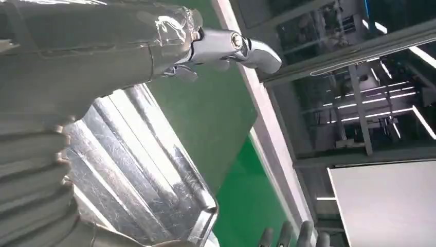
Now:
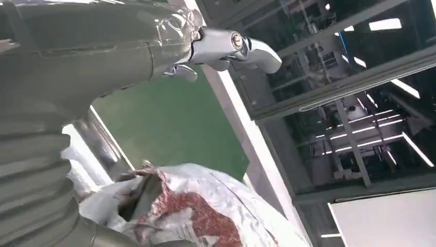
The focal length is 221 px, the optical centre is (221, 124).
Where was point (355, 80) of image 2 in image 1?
[371, 45]
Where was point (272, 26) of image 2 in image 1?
out of view
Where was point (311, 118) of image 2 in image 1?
[321, 86]
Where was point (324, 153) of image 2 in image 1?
[329, 122]
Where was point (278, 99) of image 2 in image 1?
[289, 62]
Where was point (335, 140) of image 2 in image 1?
[342, 110]
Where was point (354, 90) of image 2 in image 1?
[369, 56]
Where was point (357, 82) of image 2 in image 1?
[373, 48]
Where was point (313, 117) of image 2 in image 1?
[323, 84]
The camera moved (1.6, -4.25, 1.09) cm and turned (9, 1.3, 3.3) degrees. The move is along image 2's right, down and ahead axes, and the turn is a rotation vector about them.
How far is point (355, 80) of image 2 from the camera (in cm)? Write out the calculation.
Same point in image 1: (371, 45)
Lens distortion: small
Corrected for the turn = (371, 45) rotated by (-9, -1.3, -3.3) degrees = (354, 75)
Parallax in y = 75 - 80 = -5 px, too small to triangulate
Estimated depth ~ 220.8 cm
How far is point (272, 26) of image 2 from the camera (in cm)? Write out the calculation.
Same point in image 1: out of view, so can't triangulate
Estimated depth ~ 237.2 cm
